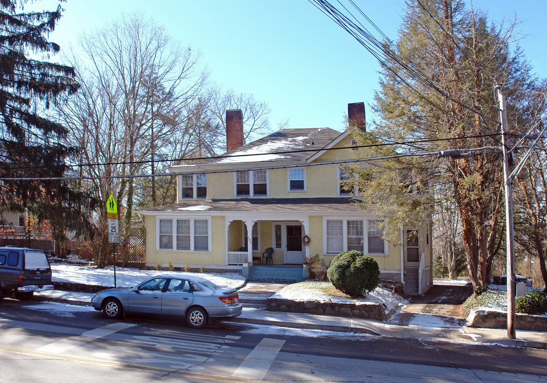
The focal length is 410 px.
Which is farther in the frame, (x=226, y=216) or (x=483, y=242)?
(x=226, y=216)

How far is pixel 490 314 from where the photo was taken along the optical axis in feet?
40.2

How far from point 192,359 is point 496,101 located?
40.4 ft

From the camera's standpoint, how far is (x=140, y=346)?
9.12 metres

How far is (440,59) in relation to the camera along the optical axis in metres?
14.9

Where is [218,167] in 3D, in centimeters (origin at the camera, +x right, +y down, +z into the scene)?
(-300, -129, 2211)

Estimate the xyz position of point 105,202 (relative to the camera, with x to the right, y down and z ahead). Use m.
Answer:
(-9.59, 0.65, 23.09)

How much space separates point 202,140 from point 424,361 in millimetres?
30203

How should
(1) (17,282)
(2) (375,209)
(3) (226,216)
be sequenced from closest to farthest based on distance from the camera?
1. (1) (17,282)
2. (2) (375,209)
3. (3) (226,216)

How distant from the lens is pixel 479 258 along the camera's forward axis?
15625mm

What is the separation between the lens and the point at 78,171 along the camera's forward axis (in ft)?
91.2

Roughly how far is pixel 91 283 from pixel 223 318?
26.7ft

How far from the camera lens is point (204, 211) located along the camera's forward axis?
20141 mm

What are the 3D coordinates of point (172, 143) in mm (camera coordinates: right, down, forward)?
(-7933, -3789, 31922)

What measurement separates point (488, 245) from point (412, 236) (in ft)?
14.5

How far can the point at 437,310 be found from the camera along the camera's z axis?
1512cm

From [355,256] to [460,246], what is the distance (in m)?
26.9

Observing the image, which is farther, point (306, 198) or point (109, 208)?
point (306, 198)

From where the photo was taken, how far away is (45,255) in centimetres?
1491

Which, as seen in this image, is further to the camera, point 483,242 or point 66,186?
point 66,186

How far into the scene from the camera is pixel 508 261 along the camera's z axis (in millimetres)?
10977

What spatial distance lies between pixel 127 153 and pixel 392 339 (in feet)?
73.6

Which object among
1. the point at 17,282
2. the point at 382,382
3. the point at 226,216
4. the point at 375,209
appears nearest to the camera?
the point at 382,382
